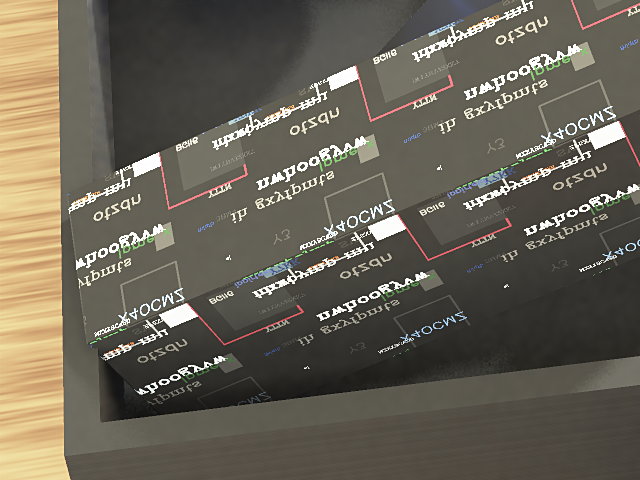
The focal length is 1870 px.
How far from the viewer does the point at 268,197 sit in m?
0.594

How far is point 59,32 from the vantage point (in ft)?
2.316

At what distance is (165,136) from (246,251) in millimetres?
193

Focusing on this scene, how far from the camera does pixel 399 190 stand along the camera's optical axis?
0.574 meters

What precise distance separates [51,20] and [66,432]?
305mm

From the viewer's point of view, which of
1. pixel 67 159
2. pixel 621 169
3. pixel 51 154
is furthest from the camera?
pixel 51 154

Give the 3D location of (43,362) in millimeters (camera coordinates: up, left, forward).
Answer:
(-45, 102, 692)

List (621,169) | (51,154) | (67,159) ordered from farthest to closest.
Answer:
1. (51,154)
2. (67,159)
3. (621,169)

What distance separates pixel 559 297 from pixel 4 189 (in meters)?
0.229

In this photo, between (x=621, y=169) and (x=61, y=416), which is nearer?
(x=621, y=169)

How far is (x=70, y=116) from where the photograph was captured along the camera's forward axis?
67.3 centimetres

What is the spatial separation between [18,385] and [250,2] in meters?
0.226

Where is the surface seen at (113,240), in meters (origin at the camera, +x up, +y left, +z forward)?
(0.000, 0.067, 0.611)

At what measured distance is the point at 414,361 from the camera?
0.677 meters

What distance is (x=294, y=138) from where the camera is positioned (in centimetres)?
60.3

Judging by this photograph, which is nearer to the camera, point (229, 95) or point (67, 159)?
point (67, 159)

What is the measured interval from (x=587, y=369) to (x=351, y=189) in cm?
9.2

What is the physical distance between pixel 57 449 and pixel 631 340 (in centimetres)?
21.0

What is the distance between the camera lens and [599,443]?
0.590 metres

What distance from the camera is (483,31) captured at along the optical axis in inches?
23.41

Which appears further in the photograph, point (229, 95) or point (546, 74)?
point (229, 95)

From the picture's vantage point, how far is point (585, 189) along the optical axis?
57.8 cm

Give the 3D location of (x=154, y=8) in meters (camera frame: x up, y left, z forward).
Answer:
(0.102, 0.073, 0.827)
